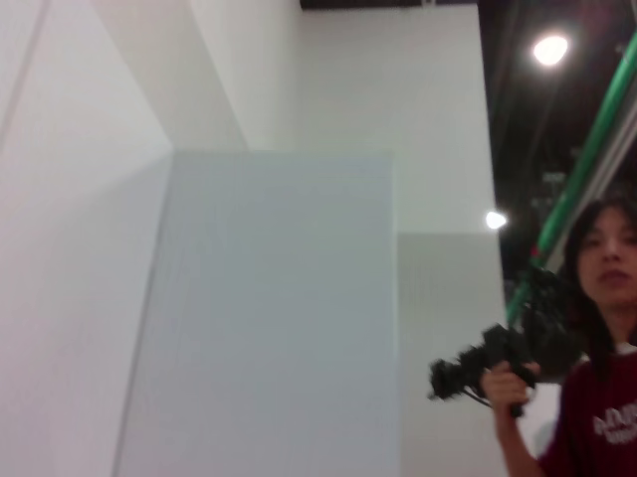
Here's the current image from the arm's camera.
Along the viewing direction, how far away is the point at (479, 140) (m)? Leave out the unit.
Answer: 2.31
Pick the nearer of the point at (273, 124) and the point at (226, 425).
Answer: point at (226, 425)
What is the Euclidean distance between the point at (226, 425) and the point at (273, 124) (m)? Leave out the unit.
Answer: 1.43
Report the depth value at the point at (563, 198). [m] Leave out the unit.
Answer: 4.28
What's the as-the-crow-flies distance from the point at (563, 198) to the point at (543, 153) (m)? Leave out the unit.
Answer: 0.62
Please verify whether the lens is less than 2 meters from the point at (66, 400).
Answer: Yes
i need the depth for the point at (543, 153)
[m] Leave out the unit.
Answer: 4.76
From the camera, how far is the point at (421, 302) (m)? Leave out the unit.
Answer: 2.03
